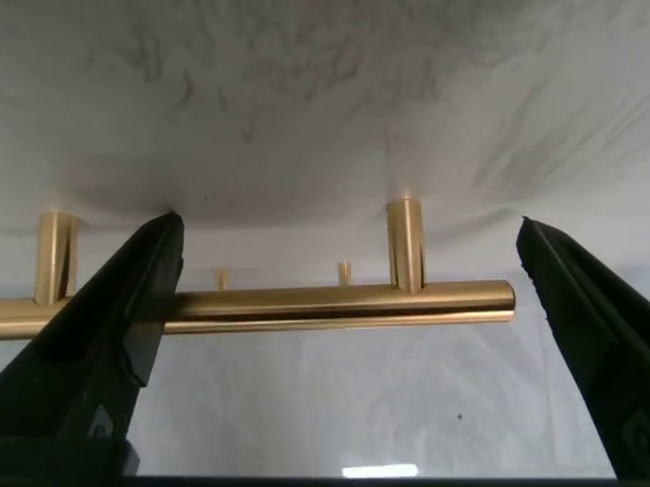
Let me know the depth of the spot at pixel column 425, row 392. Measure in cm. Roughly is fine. 55 centimetres, roughly.
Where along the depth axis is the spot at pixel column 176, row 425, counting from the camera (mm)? 521 millimetres from the camera.
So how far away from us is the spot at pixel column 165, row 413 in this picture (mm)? The camera is 523 millimetres from the spot at pixel column 165, row 413.
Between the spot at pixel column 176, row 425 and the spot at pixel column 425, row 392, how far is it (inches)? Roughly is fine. I'd say 12 inches.
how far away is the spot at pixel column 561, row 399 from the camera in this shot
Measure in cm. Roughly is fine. 55 centimetres or so.
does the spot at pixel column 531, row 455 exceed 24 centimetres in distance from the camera yes
